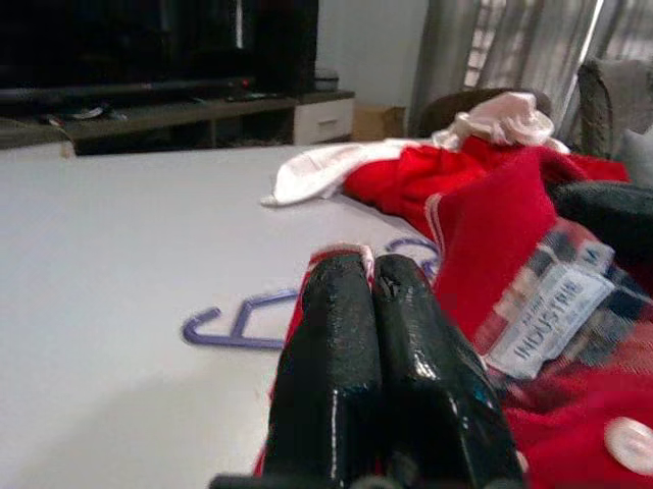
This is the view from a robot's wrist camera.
- the spot at pixel (391,324) range from camera: 6.7 cm
- the spot at pixel (498,309) distance from viewpoint: 15.7 cm
- proximity winner the spot at pixel (614,85) vs the spot at pixel (489,119): the spot at pixel (489,119)
- which farther the spot at pixel (223,210) vs the spot at pixel (203,249): the spot at pixel (223,210)
- real distance the spot at pixel (169,231) to the spot at pixel (498,309): 34.3 cm
- the spot at pixel (169,231) camera range: 41.3 cm
